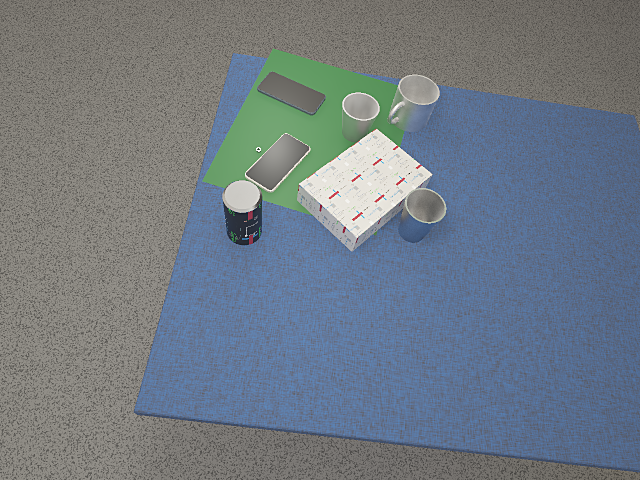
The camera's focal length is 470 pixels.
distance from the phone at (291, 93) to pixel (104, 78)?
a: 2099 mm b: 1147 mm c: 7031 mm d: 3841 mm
b
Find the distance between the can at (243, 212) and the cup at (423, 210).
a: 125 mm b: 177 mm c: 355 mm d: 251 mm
c
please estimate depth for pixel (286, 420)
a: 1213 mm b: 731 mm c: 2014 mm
b
